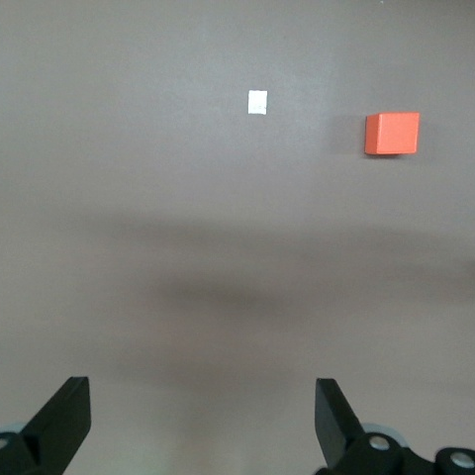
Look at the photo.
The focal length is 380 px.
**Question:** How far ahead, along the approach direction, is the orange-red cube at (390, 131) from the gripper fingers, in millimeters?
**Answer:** Roughly 319 mm

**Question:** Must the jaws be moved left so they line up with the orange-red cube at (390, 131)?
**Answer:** No

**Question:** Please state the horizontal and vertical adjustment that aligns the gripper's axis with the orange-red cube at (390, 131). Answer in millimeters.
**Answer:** Right: 209 mm, then up: 170 mm

